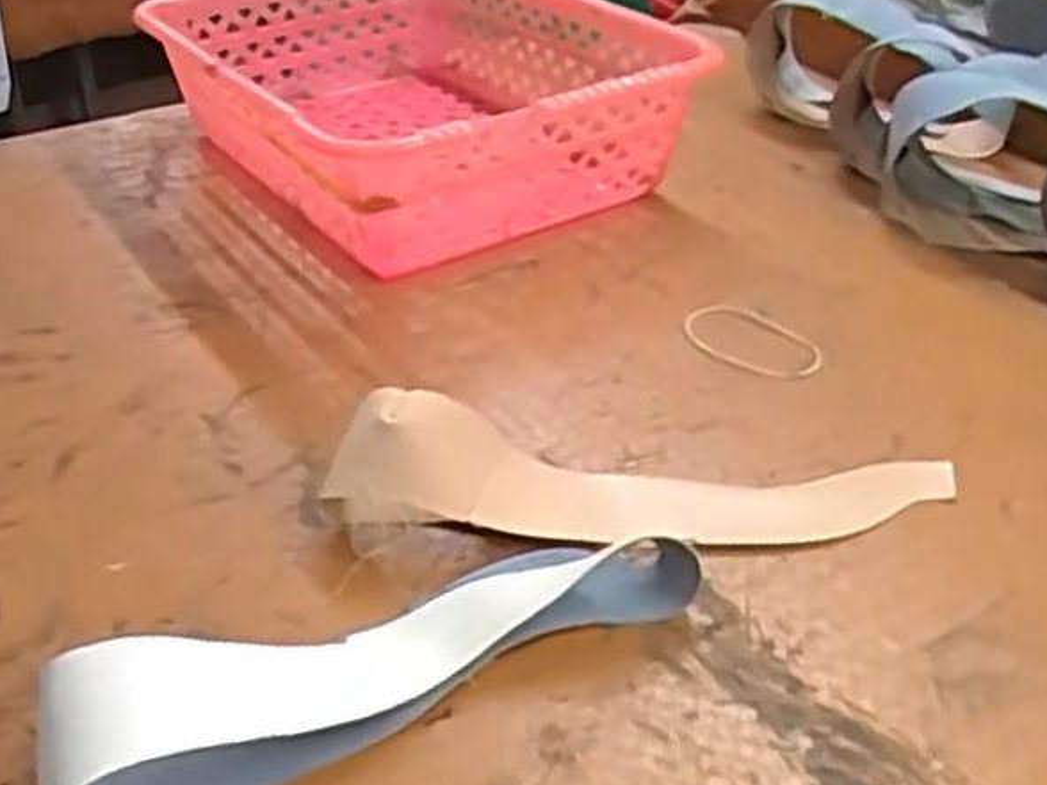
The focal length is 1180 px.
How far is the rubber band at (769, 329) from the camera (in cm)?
72.8
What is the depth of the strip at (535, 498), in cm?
58.1
